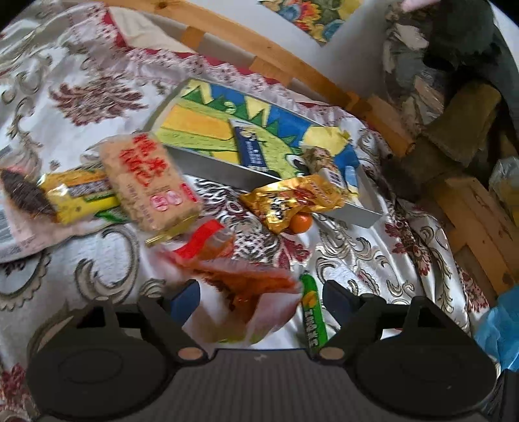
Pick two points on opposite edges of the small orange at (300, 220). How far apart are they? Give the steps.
Physical size ≈ 2.4 cm
Edge pixels: (300, 212), (300, 233)
Size in pixels = 233 - 212 = 21 px
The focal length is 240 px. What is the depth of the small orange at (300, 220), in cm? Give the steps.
Distance = focal length * physical size / size in pixels = 240 * 2.4 / 21 = 27.4 cm
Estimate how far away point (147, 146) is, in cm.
19.5
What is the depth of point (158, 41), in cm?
35.7
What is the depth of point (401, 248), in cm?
35.4
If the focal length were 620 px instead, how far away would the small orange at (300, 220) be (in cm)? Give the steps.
Distance = focal length * physical size / size in pixels = 620 * 2.4 / 21 = 70.9 cm
